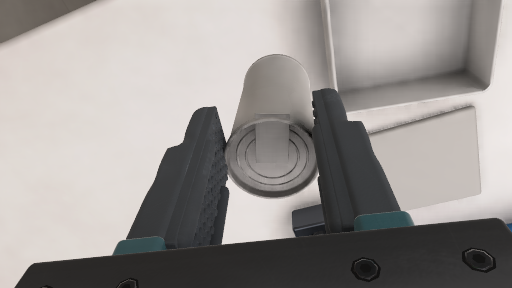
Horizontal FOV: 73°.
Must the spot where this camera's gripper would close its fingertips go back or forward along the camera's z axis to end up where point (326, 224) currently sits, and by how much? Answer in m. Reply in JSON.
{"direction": "back", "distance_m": 0.041}

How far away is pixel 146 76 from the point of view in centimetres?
36.0

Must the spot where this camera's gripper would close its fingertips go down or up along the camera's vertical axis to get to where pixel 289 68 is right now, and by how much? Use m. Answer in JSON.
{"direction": "up", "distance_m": 0.034}

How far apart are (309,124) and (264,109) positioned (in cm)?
2.1

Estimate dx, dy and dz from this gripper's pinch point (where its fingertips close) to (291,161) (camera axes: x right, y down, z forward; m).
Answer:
(0.010, 0.016, -0.001)

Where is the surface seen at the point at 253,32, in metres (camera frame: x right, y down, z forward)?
(-0.002, -0.106, 0.331)

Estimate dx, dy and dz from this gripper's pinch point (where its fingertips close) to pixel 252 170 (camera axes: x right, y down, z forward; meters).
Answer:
(-0.007, 0.020, 0.002)

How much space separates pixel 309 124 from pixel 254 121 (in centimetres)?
2.6

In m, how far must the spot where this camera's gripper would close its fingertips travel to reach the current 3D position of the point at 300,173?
0.025

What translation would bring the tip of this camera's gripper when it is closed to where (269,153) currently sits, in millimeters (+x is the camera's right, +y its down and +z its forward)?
(0, 12, -5)

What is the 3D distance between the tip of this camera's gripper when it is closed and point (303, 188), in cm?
3.2

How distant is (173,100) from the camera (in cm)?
37.3

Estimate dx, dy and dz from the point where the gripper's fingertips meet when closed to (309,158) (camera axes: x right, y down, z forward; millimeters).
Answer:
(18, 14, -3)

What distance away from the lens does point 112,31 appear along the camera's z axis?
13.31 inches

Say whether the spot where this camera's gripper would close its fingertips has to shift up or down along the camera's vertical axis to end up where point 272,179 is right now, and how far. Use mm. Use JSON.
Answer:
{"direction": "down", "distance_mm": 24}

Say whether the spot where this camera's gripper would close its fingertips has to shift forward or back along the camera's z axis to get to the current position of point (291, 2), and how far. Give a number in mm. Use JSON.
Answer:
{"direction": "forward", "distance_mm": 161}

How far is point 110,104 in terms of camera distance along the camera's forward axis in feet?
1.247

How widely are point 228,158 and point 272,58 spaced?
8.0cm

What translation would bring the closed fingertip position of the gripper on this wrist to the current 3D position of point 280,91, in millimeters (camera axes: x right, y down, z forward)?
(6, -17, 10)

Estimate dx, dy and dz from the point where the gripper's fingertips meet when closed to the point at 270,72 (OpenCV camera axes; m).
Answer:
(0.002, -0.030, 0.032)
